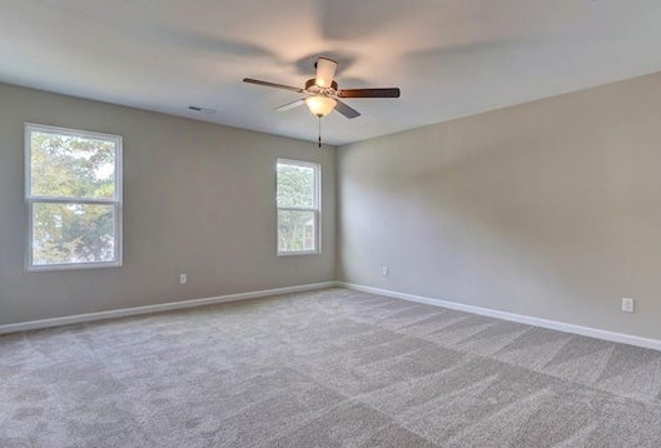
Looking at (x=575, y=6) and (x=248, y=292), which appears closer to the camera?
(x=575, y=6)

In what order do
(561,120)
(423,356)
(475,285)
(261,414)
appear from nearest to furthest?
(261,414), (423,356), (561,120), (475,285)

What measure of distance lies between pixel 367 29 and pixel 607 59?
2141mm

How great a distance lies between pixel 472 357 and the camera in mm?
3348

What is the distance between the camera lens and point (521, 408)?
2454 millimetres

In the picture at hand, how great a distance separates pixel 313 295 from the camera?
5876 mm

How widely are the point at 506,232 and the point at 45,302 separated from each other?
5235 millimetres

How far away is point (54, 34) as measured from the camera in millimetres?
2746

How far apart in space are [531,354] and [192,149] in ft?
15.0

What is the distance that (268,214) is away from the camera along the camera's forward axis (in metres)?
5.94

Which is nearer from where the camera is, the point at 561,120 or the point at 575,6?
the point at 575,6

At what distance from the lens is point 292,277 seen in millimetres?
6230

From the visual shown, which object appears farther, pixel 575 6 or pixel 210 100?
pixel 210 100

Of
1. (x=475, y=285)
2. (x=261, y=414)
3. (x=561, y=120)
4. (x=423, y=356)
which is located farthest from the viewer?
(x=475, y=285)

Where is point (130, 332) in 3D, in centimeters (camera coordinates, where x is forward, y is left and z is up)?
(393, 207, -112)

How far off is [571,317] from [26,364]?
507 centimetres

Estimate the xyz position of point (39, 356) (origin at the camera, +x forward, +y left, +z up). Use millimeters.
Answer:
(3216, 2482, -1123)

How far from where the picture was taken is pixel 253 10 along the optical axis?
7.98 feet

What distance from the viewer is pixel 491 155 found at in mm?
4750

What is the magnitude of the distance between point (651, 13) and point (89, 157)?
524 centimetres

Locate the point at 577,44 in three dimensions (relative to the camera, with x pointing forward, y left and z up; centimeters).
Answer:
(297, -189, 138)

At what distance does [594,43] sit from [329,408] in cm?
328

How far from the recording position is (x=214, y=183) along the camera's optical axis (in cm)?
535
